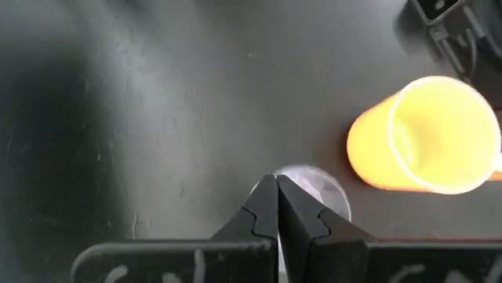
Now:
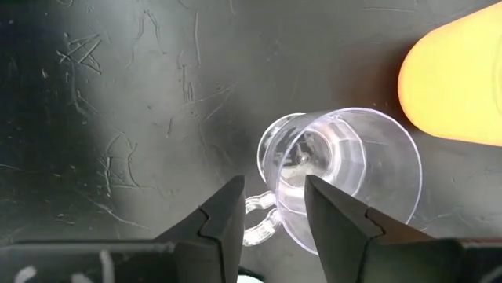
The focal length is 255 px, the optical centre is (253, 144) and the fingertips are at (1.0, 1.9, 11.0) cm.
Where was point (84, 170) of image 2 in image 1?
[117, 225]
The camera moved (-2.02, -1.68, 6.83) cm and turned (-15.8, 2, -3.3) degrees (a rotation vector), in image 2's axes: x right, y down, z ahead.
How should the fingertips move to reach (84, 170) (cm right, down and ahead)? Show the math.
Match in image 1: (117, 225)
Lens distortion: small
Corrected for the turn = (117, 225) rotated by (15.8, -2, 3.3) degrees = (109, 145)
Parallax in x = 109 - 84 = 25 px
Pixels from centre = 109 - 253 = -144 px
Depth = (focal length · move right - pixels from centre · move ahead) / parallax = (255 · (-2.02) - (-144) · 6.83) / 25 = (-515.1 - (-983.52)) / 25 = 468.42 / 25 = 18.7 cm
Right of the camera = (x - centre x) · depth / focal length = (84 - 253) · 18.7 / 255 = -12.4 cm
Down from the camera = (y - centre y) · depth / focal length = (170 - 144) · 18.7 / 255 = 1.9 cm
Offset = (right, down, depth) - fingertips = (-12.4, 1.9, 18.7) - (1.0, 1.9, 11.0) = (-13.4, 0.0, 7.7) cm
Would the fingertips close on that exact spot? no
